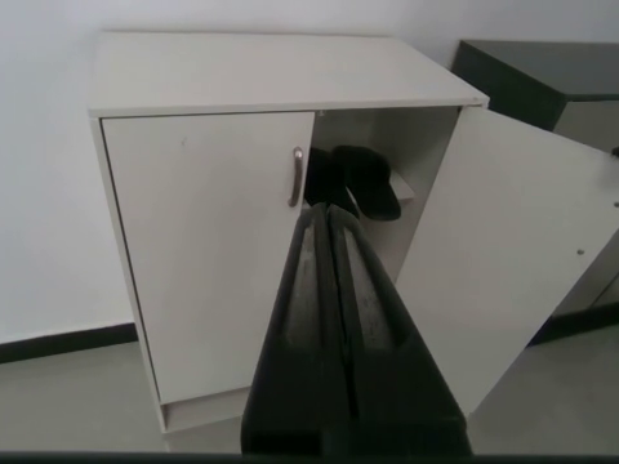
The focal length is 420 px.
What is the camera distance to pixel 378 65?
566 millimetres

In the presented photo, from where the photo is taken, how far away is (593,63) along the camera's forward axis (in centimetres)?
72.0

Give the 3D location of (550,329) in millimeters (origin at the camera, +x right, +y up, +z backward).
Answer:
(617, -251, -1103)

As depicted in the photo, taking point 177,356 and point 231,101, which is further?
point 177,356

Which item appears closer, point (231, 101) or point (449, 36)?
point (231, 101)

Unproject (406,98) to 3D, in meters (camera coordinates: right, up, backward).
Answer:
(0.110, 0.153, -0.488)

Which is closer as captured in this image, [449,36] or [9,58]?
[9,58]

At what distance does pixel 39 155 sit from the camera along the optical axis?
2.073 feet

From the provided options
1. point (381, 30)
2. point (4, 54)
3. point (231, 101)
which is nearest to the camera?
point (231, 101)

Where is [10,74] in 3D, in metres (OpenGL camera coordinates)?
(-0.410, 0.217, -0.558)

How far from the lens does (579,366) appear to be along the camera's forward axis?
1.120 m

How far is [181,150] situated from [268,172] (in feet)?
0.337

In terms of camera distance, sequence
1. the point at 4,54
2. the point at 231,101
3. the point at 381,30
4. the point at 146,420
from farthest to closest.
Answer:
the point at 146,420 > the point at 381,30 > the point at 4,54 > the point at 231,101

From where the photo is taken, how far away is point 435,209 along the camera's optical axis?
64.9cm

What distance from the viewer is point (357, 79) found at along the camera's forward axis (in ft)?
1.680

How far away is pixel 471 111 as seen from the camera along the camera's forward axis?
0.534m

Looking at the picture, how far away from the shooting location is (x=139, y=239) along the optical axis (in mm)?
476

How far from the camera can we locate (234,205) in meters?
0.495

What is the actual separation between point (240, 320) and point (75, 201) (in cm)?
35.1

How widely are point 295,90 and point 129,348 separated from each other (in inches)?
29.48

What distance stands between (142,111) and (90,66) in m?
0.272

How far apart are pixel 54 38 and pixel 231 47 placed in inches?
9.38

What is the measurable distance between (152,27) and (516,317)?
67.7 centimetres
